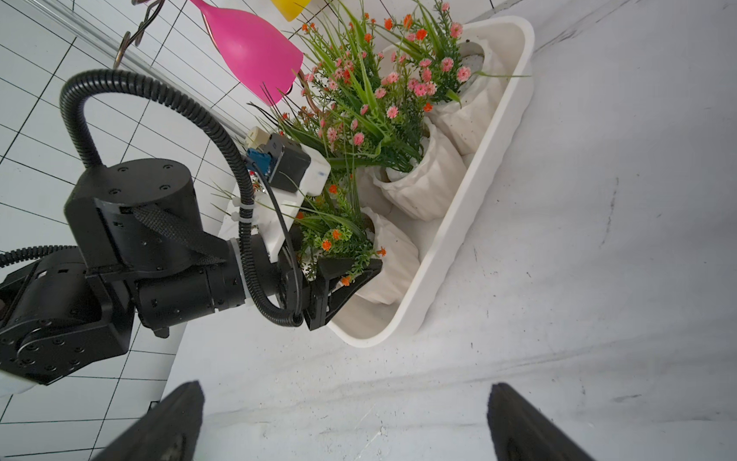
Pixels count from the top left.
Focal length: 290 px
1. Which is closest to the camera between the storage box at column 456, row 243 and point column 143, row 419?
point column 143, row 419
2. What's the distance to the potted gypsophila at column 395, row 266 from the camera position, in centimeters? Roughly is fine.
32
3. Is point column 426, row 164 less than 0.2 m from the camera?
No
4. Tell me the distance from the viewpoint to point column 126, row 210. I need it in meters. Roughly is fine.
0.16
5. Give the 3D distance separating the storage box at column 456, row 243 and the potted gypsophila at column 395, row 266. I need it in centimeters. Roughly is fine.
7
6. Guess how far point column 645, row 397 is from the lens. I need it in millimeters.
213
